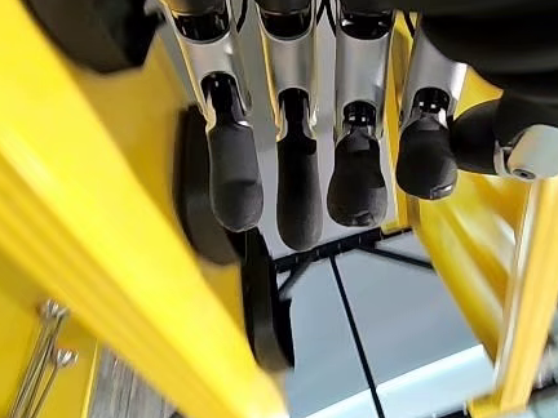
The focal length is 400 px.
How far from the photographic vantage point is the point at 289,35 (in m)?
0.119

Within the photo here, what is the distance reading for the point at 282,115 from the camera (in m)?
0.143

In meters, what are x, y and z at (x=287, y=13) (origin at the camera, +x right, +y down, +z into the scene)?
(0.002, -0.053, 0.109)

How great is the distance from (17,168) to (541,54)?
0.200 meters

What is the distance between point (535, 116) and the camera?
80 millimetres

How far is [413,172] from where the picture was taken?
11.3cm

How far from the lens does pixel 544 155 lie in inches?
3.39

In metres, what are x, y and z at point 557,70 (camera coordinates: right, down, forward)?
(0.043, -0.021, 0.059)

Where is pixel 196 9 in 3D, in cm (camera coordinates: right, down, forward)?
(-2.2, -5.4, 11.2)

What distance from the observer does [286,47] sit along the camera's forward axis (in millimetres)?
123

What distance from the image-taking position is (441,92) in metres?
0.111

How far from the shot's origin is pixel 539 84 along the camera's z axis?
6.2cm

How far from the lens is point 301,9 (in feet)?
0.362

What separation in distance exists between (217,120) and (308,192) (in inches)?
1.67
